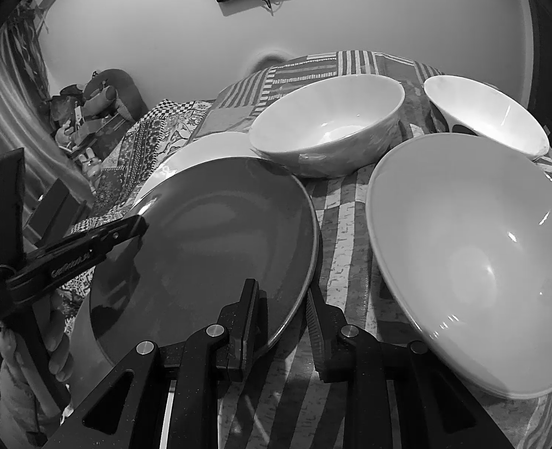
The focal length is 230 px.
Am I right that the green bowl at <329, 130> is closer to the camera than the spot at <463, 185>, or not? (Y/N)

N

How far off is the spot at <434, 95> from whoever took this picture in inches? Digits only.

7.8

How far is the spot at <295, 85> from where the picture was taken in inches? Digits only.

21.2

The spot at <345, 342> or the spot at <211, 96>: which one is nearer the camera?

spot at <345, 342>

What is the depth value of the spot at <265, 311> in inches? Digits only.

4.4

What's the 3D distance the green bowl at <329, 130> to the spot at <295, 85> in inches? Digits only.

15.4

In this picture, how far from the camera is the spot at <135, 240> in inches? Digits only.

7.9

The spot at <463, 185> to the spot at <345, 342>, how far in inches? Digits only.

5.3

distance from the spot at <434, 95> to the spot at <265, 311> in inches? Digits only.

11.7

